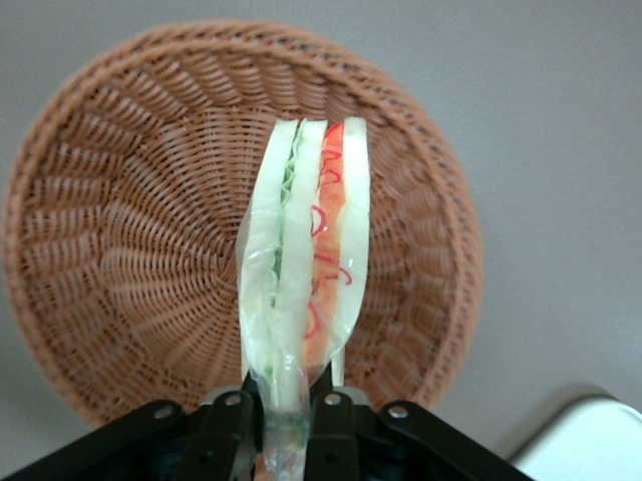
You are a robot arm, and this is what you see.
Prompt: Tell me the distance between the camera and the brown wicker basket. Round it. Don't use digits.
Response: twenty-seven centimetres

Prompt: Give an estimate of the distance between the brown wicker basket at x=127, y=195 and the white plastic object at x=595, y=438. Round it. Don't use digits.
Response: forty centimetres

